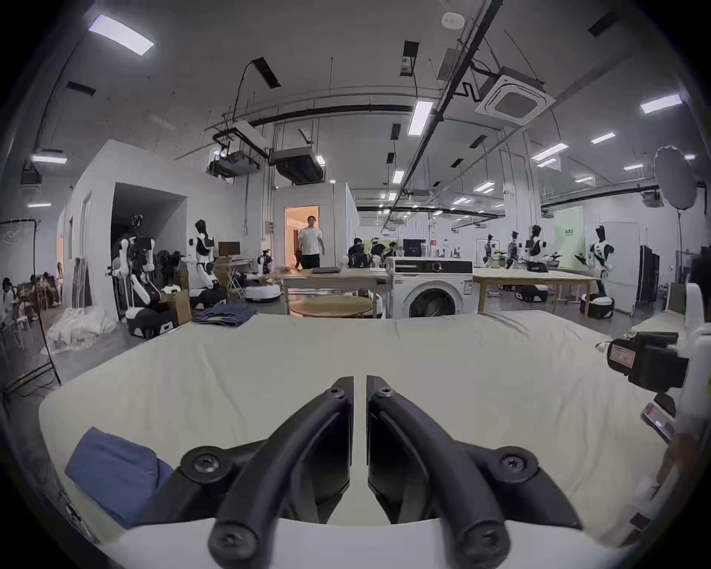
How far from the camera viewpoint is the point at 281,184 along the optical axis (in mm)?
6212

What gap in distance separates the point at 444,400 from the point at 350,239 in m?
6.62

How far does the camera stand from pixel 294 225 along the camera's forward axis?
6675 millimetres

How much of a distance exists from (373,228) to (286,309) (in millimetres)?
6784

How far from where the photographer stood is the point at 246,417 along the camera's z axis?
1.067ft

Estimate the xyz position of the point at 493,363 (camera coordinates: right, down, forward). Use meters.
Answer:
(0.404, 0.229, 0.507)

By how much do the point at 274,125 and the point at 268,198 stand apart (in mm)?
2379

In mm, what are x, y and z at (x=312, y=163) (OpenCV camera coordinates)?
(-1114, -3147, 4827)

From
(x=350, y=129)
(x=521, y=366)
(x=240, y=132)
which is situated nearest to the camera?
(x=521, y=366)

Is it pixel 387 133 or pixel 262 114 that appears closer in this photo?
pixel 262 114

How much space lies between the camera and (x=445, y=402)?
15.05 inches

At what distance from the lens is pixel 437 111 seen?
2908mm

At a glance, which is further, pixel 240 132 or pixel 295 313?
pixel 240 132

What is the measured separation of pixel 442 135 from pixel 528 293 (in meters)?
6.12

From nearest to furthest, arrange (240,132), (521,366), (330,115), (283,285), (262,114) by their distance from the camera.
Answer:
(521,366), (283,285), (240,132), (262,114), (330,115)

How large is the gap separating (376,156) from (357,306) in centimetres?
816.6

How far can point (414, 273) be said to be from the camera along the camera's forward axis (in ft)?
4.50

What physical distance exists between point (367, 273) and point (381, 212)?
693.9 centimetres

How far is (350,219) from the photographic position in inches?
271.70

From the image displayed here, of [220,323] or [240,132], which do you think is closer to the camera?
[220,323]

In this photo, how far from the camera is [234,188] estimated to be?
507.9 cm

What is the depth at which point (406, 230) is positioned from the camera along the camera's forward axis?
775.7 centimetres

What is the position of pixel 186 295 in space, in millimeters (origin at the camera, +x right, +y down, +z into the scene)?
(-2416, 140, 2377)
